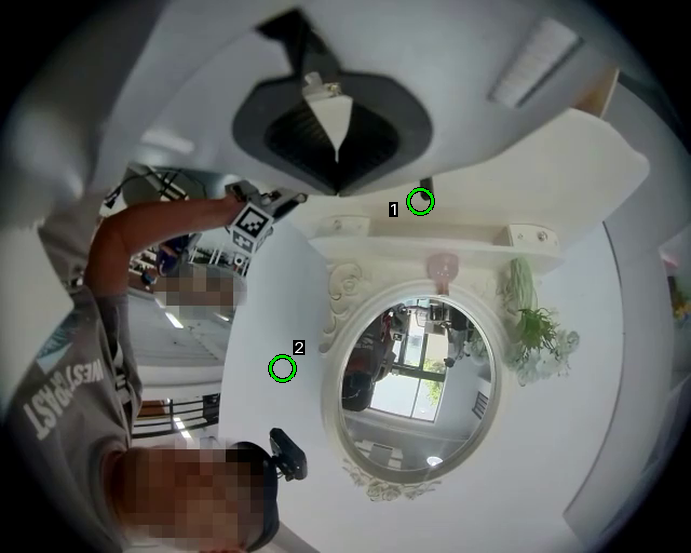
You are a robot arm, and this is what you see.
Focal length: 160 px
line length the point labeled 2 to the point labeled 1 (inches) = 28.7
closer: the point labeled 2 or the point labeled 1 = point labeled 1
